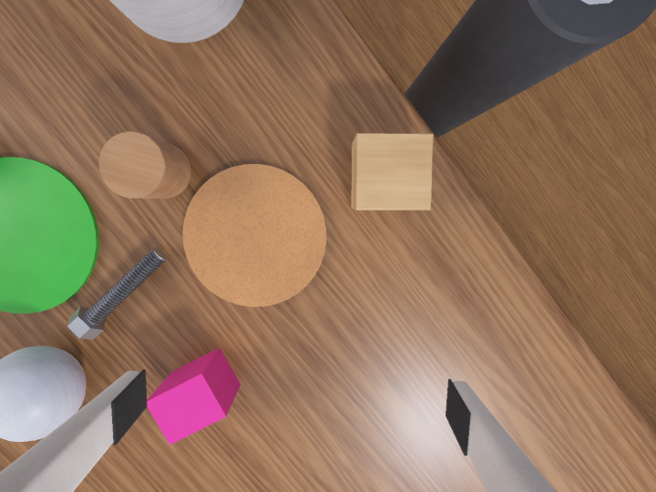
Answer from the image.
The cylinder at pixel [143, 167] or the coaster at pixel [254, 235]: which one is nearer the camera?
the cylinder
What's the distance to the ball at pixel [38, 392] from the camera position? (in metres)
0.244 m
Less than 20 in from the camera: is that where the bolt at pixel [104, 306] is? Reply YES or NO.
YES
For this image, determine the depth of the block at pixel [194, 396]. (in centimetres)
25.0 cm
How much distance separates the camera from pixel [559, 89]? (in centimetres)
104.0 cm
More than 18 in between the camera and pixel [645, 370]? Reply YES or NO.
YES
